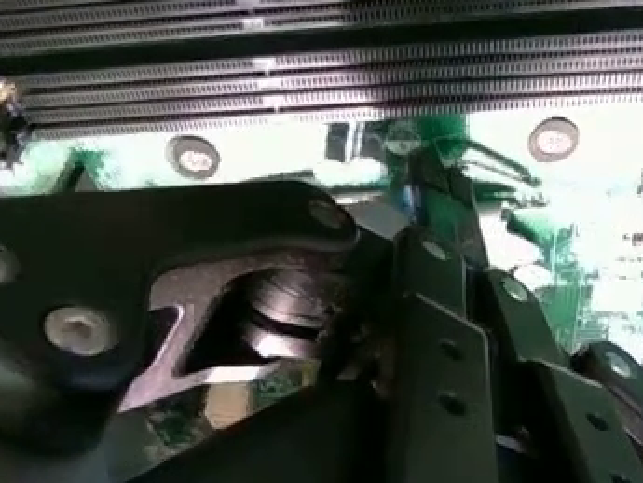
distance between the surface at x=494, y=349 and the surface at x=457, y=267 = 1.8cm
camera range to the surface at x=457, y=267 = 12.4cm
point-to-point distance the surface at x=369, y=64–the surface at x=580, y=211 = 6.1cm
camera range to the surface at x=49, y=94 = 14.4cm
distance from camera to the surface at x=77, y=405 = 7.2cm
